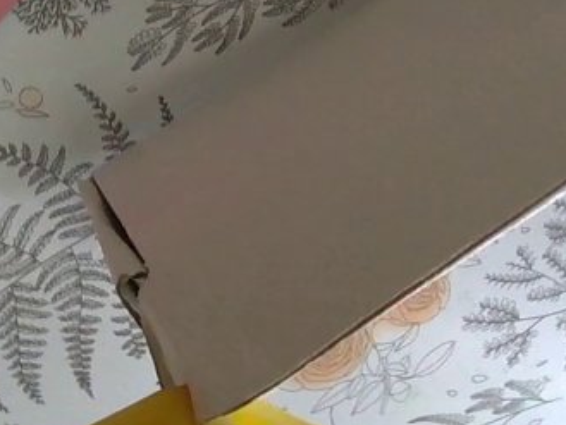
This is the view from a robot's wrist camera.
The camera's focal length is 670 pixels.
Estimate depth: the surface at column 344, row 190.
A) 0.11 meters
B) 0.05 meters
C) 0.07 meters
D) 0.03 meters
A

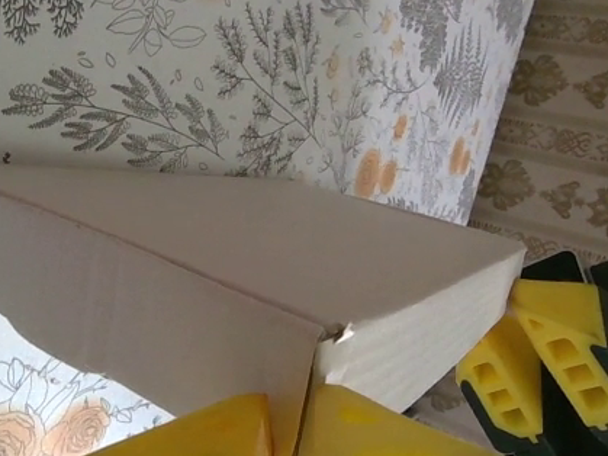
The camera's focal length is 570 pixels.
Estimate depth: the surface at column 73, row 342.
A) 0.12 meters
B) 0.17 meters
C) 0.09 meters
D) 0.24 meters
A

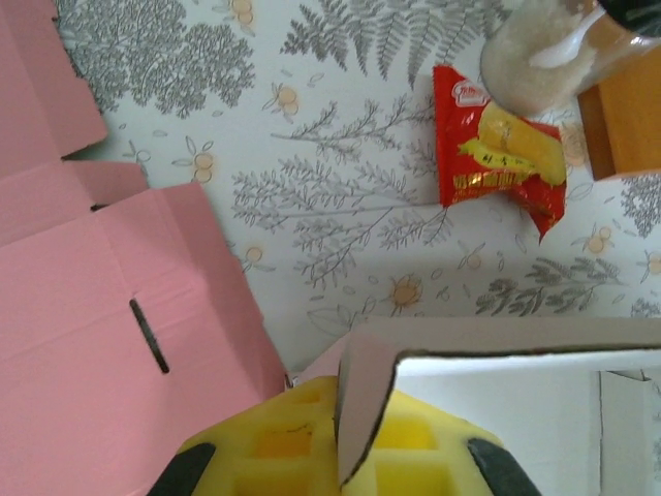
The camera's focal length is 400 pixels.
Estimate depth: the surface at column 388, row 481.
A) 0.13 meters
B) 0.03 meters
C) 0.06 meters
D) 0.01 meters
C

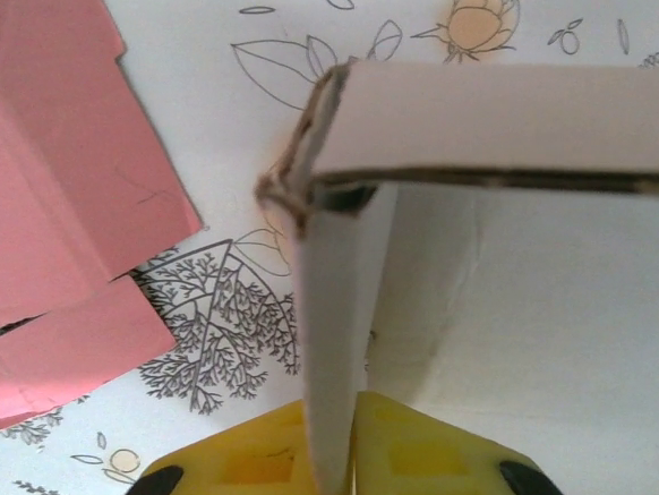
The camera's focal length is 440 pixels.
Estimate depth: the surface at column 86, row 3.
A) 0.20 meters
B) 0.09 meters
B

